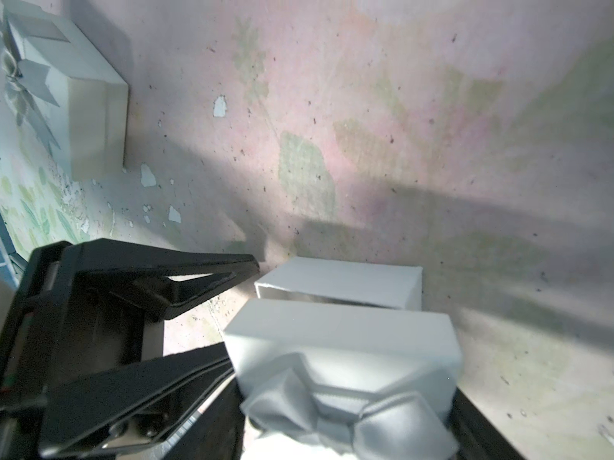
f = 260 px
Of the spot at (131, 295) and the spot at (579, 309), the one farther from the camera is the spot at (131, 295).
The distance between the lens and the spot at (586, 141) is 7.3 cm.
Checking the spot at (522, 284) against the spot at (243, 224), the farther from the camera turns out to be the spot at (243, 224).
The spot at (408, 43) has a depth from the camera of 9.3 cm.
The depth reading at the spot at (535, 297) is 9.0 cm.
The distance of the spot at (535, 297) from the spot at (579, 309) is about 1.3 cm.
